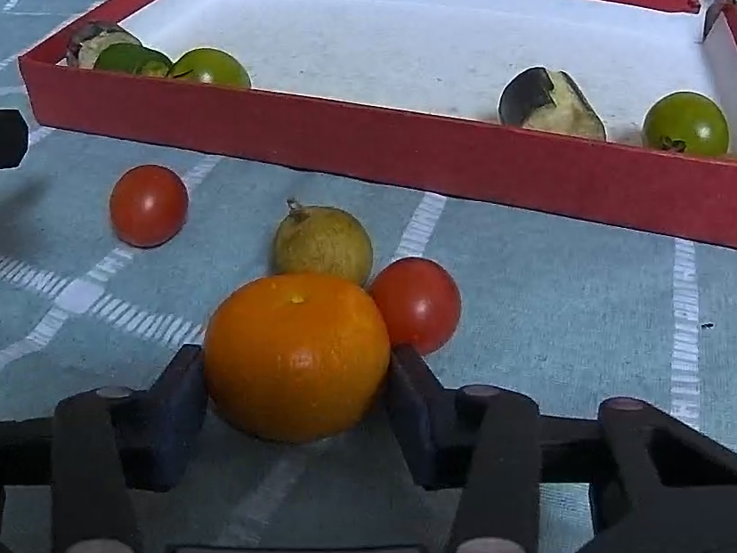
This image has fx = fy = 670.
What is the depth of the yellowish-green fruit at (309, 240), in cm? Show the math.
Real span ≈ 2.9 cm
Edge pixels: (273, 235), (373, 249)
Span in pixels = sqrt((373 - 273)^2 + (249 - 235)^2) = 101 px
Depth = focal length * real span / span in pixels = 670 * 2.9 / 101 = 19.2 cm
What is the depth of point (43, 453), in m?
0.082
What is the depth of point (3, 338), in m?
0.187
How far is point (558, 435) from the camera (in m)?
0.085
